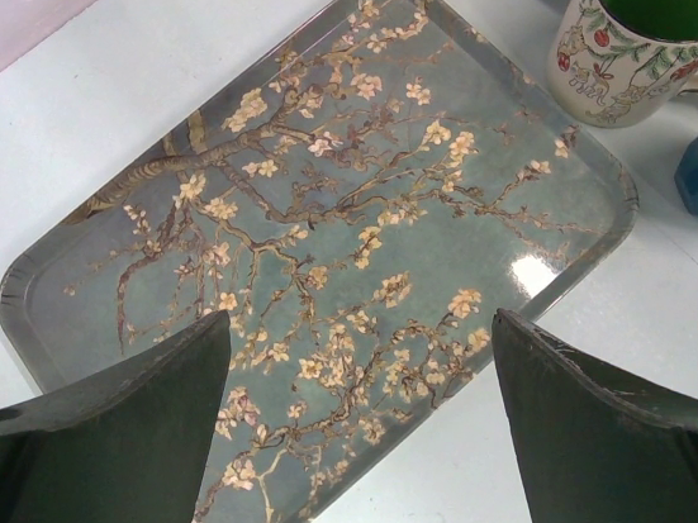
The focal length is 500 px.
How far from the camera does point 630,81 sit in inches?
12.82

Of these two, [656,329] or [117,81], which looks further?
[117,81]

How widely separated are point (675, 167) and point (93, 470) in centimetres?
43.4

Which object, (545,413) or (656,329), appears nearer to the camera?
(545,413)

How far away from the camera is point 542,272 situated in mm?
370

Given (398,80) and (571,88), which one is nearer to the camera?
(571,88)

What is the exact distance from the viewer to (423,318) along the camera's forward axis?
37.3cm

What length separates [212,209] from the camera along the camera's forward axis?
16.18 inches

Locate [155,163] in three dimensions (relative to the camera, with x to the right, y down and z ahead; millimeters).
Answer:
(-164, -82, 423)

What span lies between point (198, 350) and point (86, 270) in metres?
0.344

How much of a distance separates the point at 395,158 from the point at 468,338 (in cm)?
15.3

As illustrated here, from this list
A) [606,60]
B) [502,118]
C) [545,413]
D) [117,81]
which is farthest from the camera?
[117,81]

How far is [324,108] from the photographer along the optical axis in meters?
0.418

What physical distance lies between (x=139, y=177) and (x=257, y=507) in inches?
11.00

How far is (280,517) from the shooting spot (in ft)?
1.176

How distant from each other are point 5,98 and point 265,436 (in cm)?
39.1

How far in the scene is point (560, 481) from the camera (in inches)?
3.82

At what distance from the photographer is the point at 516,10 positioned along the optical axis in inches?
16.54

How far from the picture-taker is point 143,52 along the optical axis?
0.457 metres

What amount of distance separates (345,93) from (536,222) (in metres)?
0.190

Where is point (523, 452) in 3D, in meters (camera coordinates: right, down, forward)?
(0.043, 0.047, 0.119)

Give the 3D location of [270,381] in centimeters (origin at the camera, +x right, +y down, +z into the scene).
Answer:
(-5.9, 9.1, 37.7)

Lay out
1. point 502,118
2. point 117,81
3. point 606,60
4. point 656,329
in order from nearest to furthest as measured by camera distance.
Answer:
1. point 606,60
2. point 656,329
3. point 502,118
4. point 117,81
